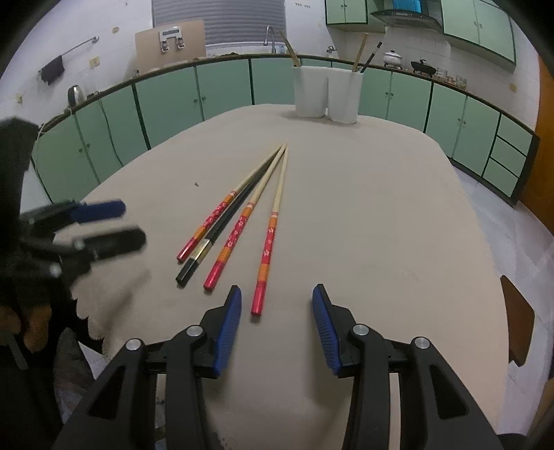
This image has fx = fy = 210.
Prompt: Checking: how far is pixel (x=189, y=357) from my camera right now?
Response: roughly 0.062 m

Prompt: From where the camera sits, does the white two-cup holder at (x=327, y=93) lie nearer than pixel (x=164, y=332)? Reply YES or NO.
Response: NO

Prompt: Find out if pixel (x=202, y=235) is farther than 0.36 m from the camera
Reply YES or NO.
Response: NO

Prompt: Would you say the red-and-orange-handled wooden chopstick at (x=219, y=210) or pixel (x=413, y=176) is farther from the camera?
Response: pixel (x=413, y=176)

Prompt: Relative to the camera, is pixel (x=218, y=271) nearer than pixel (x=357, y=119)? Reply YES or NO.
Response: YES

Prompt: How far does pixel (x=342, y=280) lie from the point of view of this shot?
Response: roughly 0.135 m

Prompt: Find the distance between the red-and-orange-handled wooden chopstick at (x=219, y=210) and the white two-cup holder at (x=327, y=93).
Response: roughly 0.370 m

